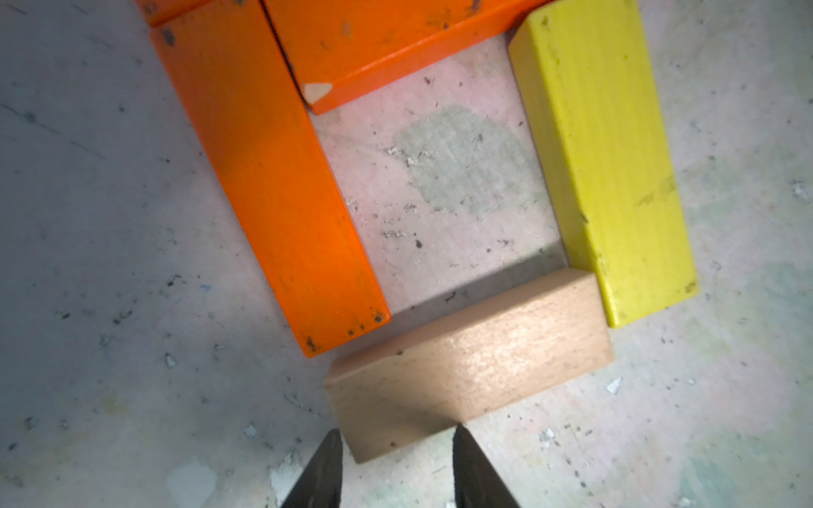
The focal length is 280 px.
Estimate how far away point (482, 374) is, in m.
0.089
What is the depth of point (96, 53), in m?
0.080
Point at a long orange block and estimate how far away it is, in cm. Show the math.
Location: (216, 46)
Endpoints: (226, 194), (322, 152)
Apparent size = √((322 - 226)² + (194 - 152)²) = 105 px
Real size ≈ 2.7 cm
Depth = focal length · real size / apparent size = 280 · 2.7 / 105 = 7.2 cm
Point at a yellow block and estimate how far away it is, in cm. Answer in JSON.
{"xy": [580, 57], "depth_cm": 7.7}
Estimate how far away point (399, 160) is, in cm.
8.9
